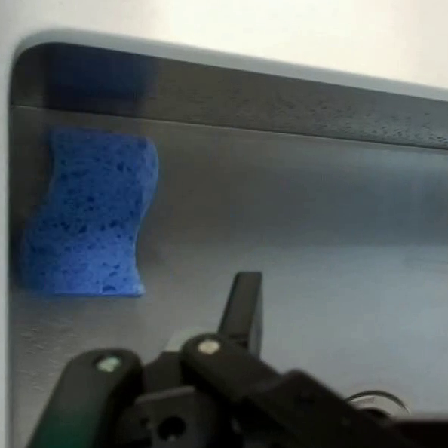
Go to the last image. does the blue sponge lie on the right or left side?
left
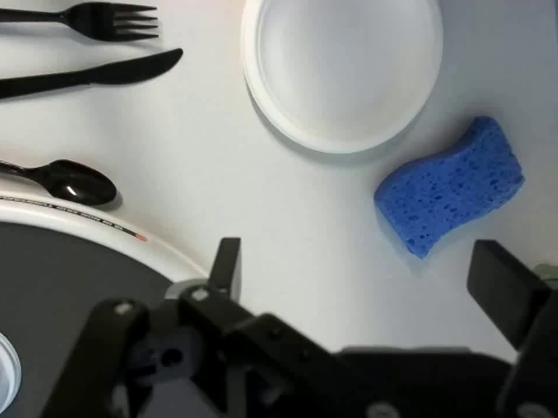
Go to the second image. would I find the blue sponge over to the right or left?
right
